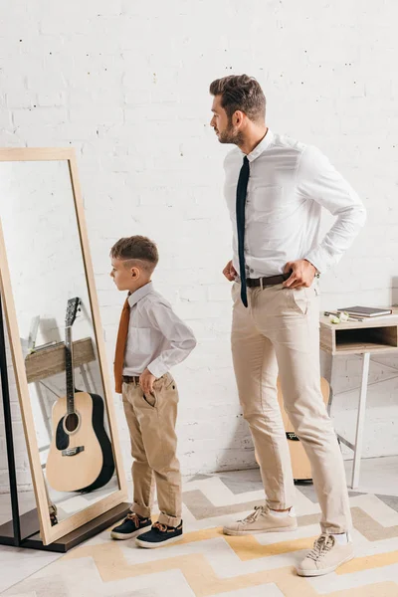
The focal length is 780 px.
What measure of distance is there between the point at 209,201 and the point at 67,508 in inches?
52.8

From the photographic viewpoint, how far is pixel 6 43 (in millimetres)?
2977

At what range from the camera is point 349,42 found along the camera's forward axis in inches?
127

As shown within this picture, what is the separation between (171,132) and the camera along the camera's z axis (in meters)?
3.13

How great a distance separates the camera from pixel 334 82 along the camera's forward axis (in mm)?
3238

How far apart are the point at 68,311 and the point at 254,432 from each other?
0.77m

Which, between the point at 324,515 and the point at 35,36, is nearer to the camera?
the point at 324,515

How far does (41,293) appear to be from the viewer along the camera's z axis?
2.60 meters

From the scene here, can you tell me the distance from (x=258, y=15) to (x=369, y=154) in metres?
0.74

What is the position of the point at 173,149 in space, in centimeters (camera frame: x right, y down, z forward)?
(-10, -60, 315)

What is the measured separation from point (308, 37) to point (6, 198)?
1477 millimetres

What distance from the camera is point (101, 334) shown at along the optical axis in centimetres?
284

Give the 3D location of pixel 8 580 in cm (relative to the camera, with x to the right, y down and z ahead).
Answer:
(-58, 86, 238)

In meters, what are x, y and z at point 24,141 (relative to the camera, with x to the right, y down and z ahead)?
(-0.68, -0.61, 3.04)

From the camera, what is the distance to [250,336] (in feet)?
8.34

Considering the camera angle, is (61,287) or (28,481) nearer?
(61,287)

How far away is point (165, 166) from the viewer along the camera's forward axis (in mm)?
3148

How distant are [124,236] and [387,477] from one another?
4.84ft

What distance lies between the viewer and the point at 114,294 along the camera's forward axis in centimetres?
318

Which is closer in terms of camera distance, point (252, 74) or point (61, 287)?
point (61, 287)

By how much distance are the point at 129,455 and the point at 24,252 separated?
1.13 metres
